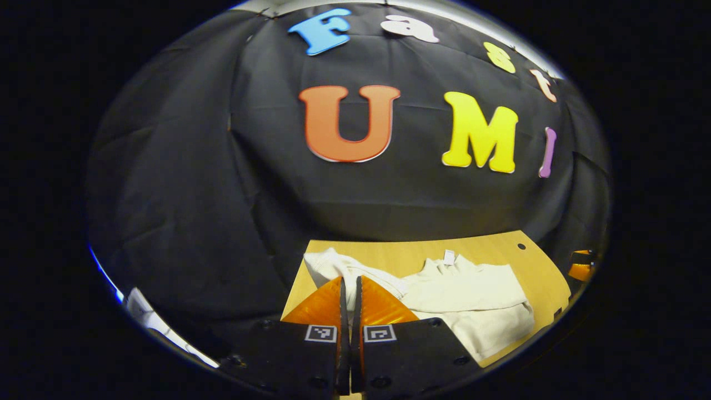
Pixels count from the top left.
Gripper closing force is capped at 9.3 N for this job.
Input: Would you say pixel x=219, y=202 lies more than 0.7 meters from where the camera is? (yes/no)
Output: No
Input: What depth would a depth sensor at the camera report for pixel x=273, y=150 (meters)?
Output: 0.532
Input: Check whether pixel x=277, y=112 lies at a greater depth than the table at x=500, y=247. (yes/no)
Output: No
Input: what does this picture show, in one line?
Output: A gripper with orange fingers is in front of a wooden table with a pale piece of fabric on it, against a black backdrop with coloured letters.
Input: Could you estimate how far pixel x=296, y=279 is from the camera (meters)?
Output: 0.446
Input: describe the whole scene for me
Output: A fisheye wrist view shows a two-finger gripper with orange fingertips and black-and-white markers over a light wood table. A cream-coloured garment or cloth lies on the table. Behind it is a black fabric backdrop with colourful letters spelling "Fast UMI".
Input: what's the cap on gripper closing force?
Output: The closing force is capped at 9.3 N.
